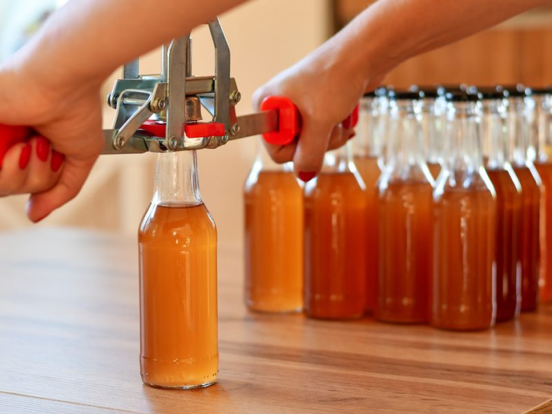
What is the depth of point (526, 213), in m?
1.637
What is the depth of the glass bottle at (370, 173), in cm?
165.6
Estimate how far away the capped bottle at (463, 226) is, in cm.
154.8
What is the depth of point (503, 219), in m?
1.590
